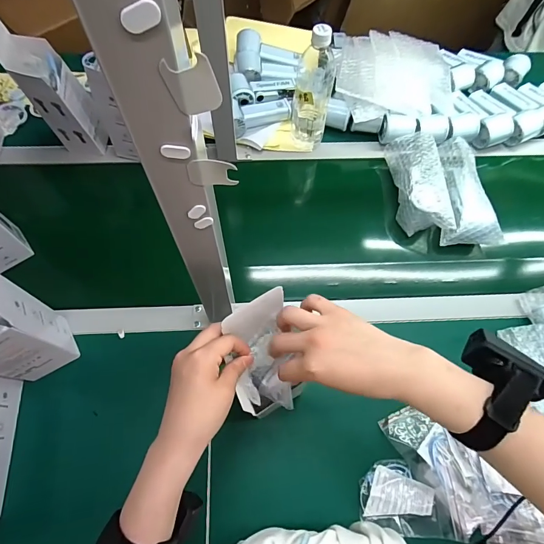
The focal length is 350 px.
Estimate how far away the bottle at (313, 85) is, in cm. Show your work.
Endpoints: (325, 23), (303, 143)
Actual size ≈ 22.2 cm
Apparent size = √((325 − 303)² + (143 − 23)²) = 122 px
Distance from the camera = focal length × actual size ÷ apparent size = 350 × 22.2 ÷ 122 = 63.7 cm
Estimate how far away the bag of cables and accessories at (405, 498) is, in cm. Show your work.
Endpoints: (360, 513), (447, 513)
Actual size ≈ 11.3 cm
Apparent size = 447 − 360 = 87 px
Distance from the camera = focal length × actual size ÷ apparent size = 350 × 11.3 ÷ 87 = 45.5 cm
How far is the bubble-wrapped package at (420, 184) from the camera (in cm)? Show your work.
Endpoints: (406, 135), (426, 228)
Actual size ≈ 17.6 cm
Apparent size = √((426 − 406)² + (228 − 135)²) = 95 px
Distance from the camera = focal length × actual size ÷ apparent size = 350 × 17.6 ÷ 95 = 64.8 cm
